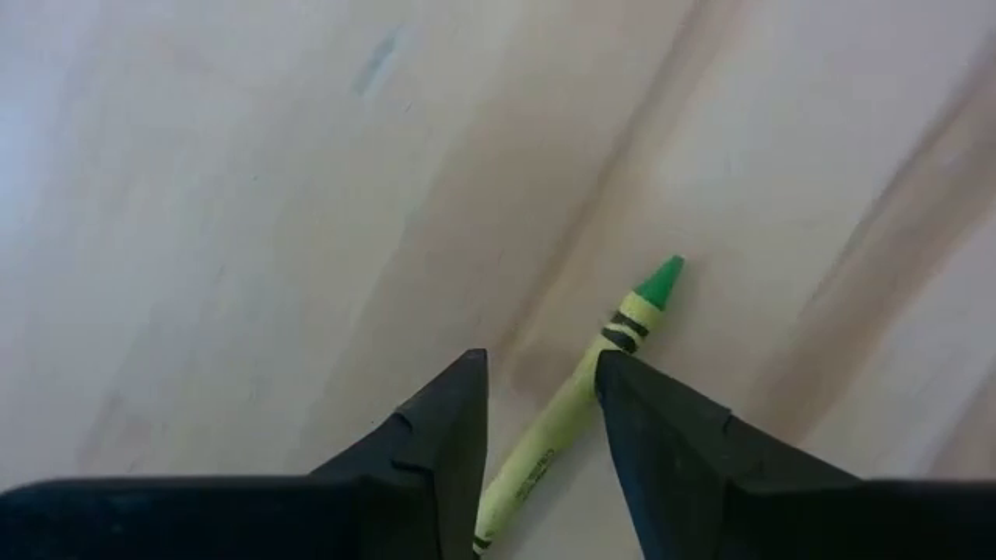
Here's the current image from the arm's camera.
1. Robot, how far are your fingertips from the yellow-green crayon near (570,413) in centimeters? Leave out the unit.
1.2
